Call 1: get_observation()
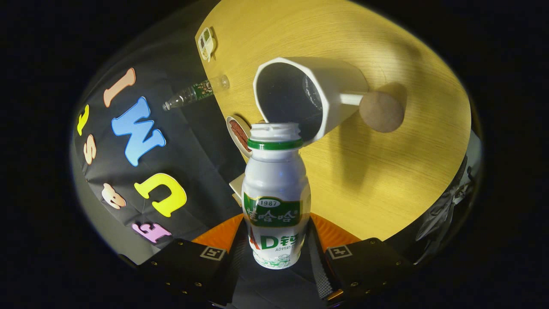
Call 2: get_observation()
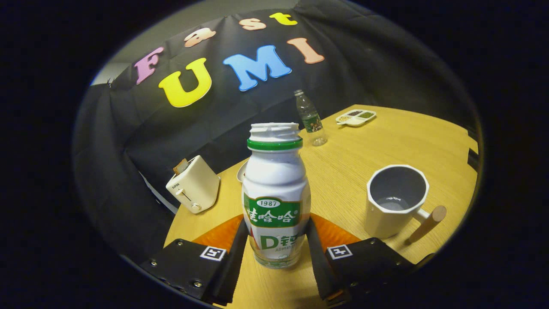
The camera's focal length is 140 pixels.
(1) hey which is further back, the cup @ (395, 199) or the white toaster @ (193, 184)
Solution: white toaster
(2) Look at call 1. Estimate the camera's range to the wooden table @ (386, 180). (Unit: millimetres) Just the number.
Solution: 160
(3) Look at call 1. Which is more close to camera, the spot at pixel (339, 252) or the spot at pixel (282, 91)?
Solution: spot at pixel (339, 252)
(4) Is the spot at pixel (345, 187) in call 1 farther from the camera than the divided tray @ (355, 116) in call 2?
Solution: no
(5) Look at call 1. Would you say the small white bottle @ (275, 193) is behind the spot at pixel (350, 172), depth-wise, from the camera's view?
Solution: no
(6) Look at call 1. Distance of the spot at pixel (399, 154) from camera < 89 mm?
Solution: no
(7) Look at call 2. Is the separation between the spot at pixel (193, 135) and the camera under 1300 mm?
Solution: yes
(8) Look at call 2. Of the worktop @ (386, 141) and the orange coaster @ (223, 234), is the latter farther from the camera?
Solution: no
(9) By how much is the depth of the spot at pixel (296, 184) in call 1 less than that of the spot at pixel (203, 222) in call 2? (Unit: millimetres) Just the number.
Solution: 240
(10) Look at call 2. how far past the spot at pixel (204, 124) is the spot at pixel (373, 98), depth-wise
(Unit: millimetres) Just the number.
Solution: 160
